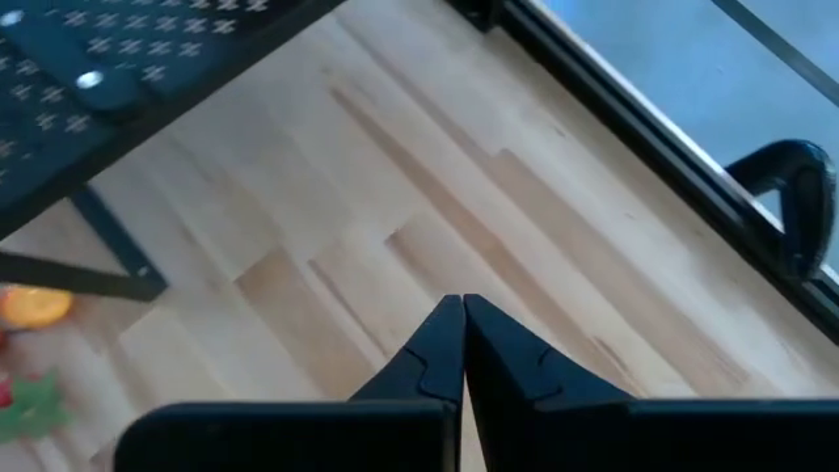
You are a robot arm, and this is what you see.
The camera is 11.1 inches above the table.
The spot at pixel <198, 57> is 5.4 inches above the table.
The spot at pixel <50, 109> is 5.4 inches above the table.
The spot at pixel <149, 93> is 5.4 inches above the table.
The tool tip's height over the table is 6.8 inches.
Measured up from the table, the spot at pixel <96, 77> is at 5.6 inches.
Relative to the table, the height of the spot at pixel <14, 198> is 5.4 inches.
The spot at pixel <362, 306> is 0.0 inches above the table.
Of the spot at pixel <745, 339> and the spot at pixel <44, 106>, the spot at pixel <44, 106> is higher.
